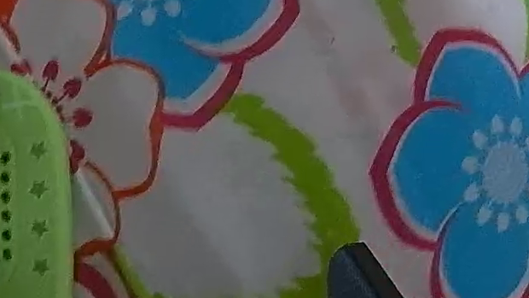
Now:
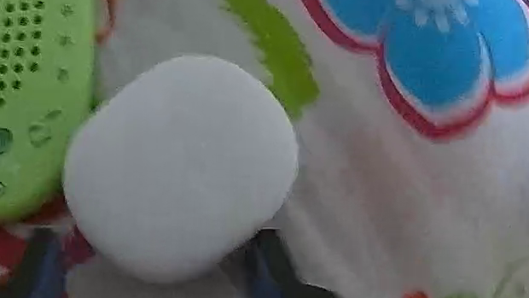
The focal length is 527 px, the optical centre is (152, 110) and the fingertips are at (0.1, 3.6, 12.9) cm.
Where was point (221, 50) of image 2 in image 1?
[273, 232]
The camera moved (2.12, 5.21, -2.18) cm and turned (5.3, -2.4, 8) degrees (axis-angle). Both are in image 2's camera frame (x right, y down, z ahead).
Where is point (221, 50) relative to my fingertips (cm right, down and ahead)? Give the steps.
Match in image 1: (273, 232)
Lens distortion: small
With the camera's turn undone = (273, 232) rotated by (-5.3, 2.4, -8) degrees = (320, 266)
Parallax in y = 266 - 50 = 216 px
Pixels from centre = 266 - 110 = 156 px
Depth = (focal length * move down - pixels from centre * move ahead) / parallax = (527 * 5.21 - 156 * (-2.18)) / 216 = (2745.67 - (-340.08)) / 216 = 3085.75 / 216 = 14.3 cm
Right of the camera = (x - centre x) * depth / focal length = (221 - 152) * 14.3 / 527 = 1.9 cm
Down from the camera = (y - centre y) * depth / focal length = (50 - 110) * 14.3 / 527 = -1.6 cm
From the fingertips = (right, down, depth) - fingertips = (1.9, -1.6, 14.3) - (0.1, 3.6, 12.9) = (1.8, -5.2, 1.4) cm
Is that point where the fingertips would close? no
